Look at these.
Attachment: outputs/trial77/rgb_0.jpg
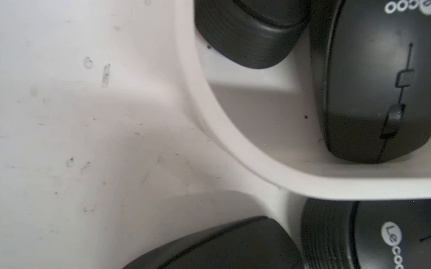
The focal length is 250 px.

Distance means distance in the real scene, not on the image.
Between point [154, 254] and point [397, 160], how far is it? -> 12.3cm
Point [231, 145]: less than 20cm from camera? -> yes
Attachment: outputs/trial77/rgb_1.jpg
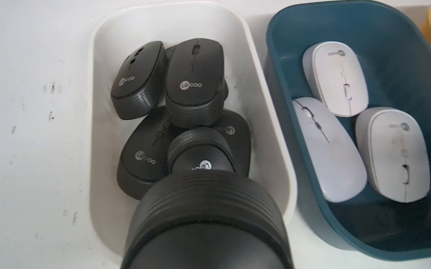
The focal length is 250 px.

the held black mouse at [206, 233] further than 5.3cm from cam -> yes
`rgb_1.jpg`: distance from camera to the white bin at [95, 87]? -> Its depth is about 22.6cm.
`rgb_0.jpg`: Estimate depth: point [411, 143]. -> Looks like 12.3cm.
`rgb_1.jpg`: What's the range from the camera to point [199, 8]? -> Point [199, 8] sits about 28.6cm away.
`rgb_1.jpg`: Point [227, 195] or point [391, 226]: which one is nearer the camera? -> Point [227, 195], it seems.
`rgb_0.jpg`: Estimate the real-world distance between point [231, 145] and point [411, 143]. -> roughly 10.4cm
